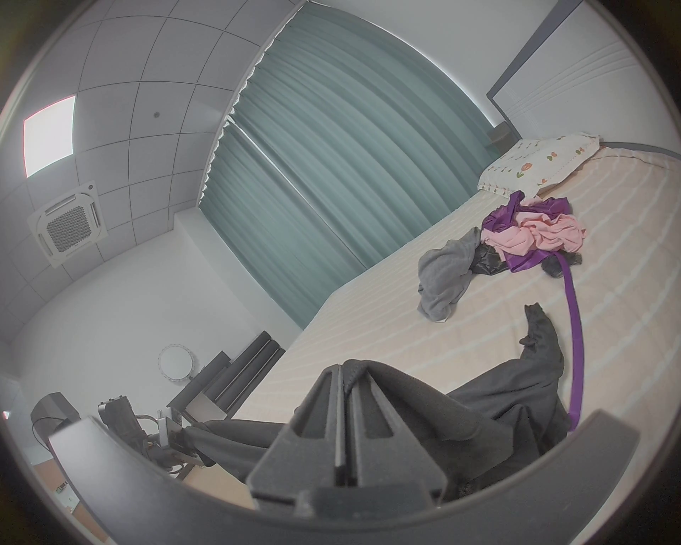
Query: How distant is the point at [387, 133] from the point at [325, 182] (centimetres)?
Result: 72.1 centimetres
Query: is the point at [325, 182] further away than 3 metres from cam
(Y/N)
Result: N
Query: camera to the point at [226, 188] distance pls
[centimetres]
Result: 219.4 centimetres
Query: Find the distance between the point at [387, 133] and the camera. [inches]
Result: 49.6 inches
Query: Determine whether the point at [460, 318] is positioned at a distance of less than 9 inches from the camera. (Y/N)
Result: N
